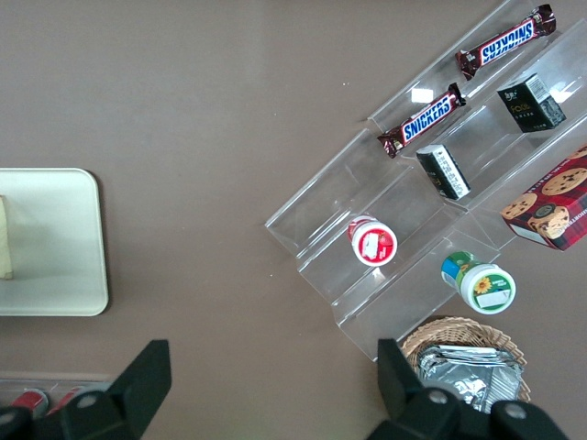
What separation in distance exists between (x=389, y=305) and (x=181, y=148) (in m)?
0.411

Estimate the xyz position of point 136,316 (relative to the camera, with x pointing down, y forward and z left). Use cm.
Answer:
(17.6, 64.8, 28.9)

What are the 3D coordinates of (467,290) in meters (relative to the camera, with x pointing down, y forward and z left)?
(0.077, 0.384, -0.177)

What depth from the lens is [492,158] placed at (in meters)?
0.589

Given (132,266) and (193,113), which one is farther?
(132,266)

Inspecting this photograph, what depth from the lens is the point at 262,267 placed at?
0.628m

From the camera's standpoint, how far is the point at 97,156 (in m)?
0.603

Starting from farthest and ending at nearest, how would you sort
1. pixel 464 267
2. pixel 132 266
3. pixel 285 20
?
pixel 132 266
pixel 285 20
pixel 464 267

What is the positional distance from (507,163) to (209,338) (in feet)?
1.901

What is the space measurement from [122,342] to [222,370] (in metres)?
0.186

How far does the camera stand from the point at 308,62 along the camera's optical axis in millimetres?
574

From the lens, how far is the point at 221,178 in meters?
0.607

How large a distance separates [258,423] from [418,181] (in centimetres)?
52.5

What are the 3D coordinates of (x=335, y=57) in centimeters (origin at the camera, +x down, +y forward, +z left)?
(-25.2, 57.3, -5.7)

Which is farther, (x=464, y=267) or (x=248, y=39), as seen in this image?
(x=248, y=39)

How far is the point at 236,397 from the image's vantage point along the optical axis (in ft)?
2.192

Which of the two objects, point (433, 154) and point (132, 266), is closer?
point (433, 154)

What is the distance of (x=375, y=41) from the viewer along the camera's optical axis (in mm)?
569

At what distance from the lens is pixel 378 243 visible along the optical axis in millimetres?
409

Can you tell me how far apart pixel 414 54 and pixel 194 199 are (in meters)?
0.422

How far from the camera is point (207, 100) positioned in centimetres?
58.6

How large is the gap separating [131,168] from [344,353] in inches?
19.22

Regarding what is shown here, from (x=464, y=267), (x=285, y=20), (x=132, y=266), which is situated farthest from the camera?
(x=132, y=266)
